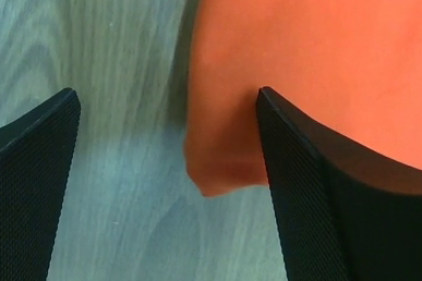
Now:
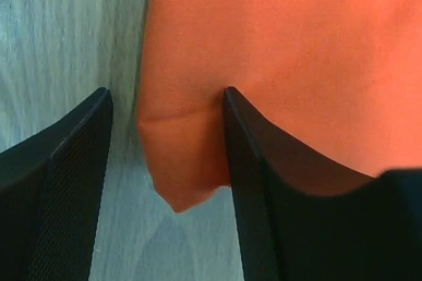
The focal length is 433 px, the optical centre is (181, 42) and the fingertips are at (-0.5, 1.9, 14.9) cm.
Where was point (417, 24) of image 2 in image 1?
[420, 41]
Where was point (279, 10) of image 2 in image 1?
[309, 18]
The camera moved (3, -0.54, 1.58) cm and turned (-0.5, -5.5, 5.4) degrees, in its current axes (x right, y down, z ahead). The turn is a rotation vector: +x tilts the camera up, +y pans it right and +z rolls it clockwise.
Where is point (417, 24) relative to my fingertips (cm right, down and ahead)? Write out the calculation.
Match in image 1: (420, 41)
Lens distortion: small
With the camera's turn undone = (420, 41) rotated by (0.5, 5.5, -5.4) degrees = (476, 11)
Disparity in x = 476 - 417 = 59 px
Pixels from centre = 476 - 181 = 295 px
Depth = (focal length * move right - pixels from centre * move ahead) / disparity = (433 * 3 - 295 * 1.58) / 59 = (1299 - 466.1) / 59 = 832.9 / 59 = 14.1 cm
Right of the camera = (x - centre x) * depth / focal length = (417 - 181) * 14.1 / 433 = 7.7 cm
Down from the camera = (y - centre y) * depth / focal length = (24 - 42) * 14.1 / 433 = -0.6 cm
From the fingertips = (right, down, depth) - fingertips = (7.7, -0.6, 14.1) - (-0.5, 1.9, 14.9) = (8.2, -2.5, -0.8) cm
Between the fingers? no
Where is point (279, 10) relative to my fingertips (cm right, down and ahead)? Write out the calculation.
Match in image 1: (309, 18)
Lens distortion: small
With the camera's turn undone = (309, 18) rotated by (0.5, 5.5, -5.4) degrees = (353, -1)
Disparity in x = 353 - 279 = 74 px
Pixels from centre = 353 - 181 = 172 px
Depth = (focal length * move right - pixels from centre * move ahead) / disparity = (433 * 3 - 172 * 1.58) / 74 = (1299 - 271.76) / 74 = 1027.24 / 74 = 13.9 cm
Right of the camera = (x - centre x) * depth / focal length = (279 - 181) * 13.9 / 433 = 3.1 cm
Down from the camera = (y - centre y) * depth / focal length = (10 - 42) * 13.9 / 433 = -1.0 cm
From the fingertips = (right, down, depth) - fingertips = (3.1, -1.0, 13.9) - (-0.5, 1.9, 14.9) = (3.6, -2.9, -1.0) cm
Between the fingers? no
